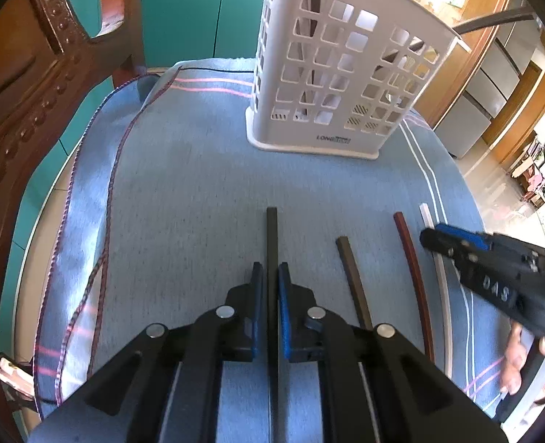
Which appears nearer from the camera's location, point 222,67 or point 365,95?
point 365,95

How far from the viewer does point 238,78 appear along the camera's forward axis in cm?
21.2

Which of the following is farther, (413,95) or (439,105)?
(439,105)

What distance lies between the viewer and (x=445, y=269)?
15.4 cm

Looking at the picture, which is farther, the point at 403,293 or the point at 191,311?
the point at 403,293

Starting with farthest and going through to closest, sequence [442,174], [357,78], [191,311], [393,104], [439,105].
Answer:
1. [439,105]
2. [442,174]
3. [393,104]
4. [357,78]
5. [191,311]

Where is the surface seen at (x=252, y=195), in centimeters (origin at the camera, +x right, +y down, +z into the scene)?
(-1.4, -1.8, 15.4)

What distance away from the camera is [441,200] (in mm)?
194

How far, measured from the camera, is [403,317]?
0.129 metres

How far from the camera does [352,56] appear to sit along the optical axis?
0.360ft

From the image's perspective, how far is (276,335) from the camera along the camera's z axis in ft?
0.364

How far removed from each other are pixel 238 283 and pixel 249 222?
0.132 ft

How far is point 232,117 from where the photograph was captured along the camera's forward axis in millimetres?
190

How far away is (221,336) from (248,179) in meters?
0.116

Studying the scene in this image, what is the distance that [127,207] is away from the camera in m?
0.117

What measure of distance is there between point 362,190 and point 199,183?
13.1cm

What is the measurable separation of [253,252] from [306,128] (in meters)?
0.108

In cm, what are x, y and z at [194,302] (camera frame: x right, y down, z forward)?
(-4.2, 4.3, 10.9)

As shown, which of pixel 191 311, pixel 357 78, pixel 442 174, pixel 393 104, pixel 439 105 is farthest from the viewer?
pixel 439 105

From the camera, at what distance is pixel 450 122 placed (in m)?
1.005

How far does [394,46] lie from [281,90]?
0.291 ft

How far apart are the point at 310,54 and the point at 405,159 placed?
0.167 m

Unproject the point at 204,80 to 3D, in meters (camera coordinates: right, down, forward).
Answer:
(-0.073, -0.151, 0.198)
